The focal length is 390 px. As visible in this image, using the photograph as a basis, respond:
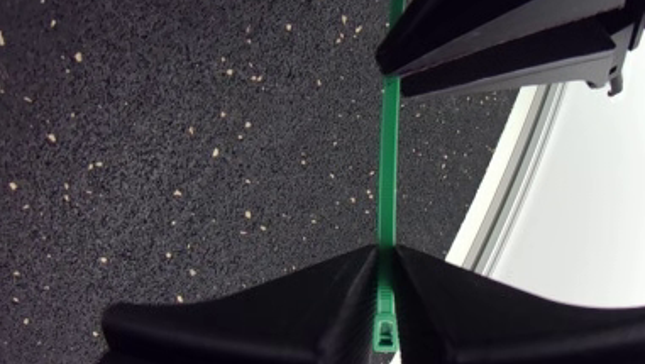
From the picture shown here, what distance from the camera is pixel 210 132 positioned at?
273 millimetres

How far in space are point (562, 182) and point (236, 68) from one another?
0.534 m

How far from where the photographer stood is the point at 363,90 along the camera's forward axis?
1.128 ft

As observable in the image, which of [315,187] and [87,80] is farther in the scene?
[315,187]

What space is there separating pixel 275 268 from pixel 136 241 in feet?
0.421

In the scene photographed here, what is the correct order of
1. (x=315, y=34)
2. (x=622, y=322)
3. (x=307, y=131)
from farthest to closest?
(x=307, y=131), (x=315, y=34), (x=622, y=322)

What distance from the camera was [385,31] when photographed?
0.338 metres

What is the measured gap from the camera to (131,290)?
263 mm

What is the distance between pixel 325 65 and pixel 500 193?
39.4 cm

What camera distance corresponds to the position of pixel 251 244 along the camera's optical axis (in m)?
0.318

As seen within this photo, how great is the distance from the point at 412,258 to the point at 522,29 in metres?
0.061

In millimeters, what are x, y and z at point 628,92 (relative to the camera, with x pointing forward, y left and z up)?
(492, -519, 148)

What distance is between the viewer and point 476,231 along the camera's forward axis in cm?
56.2

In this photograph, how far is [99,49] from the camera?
0.209 metres

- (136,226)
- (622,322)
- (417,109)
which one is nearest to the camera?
(622,322)

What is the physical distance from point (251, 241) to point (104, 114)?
0.157 metres

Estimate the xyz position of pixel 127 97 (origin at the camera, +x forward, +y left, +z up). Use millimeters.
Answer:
(230, 132, 53)

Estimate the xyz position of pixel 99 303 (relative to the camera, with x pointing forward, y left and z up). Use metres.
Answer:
(0.249, 0.174, -0.094)

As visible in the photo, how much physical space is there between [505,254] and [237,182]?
18.17 inches

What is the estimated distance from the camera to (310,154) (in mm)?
329

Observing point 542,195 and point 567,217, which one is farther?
point 542,195

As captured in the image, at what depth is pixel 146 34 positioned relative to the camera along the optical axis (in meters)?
0.225

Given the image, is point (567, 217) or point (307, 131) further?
point (567, 217)
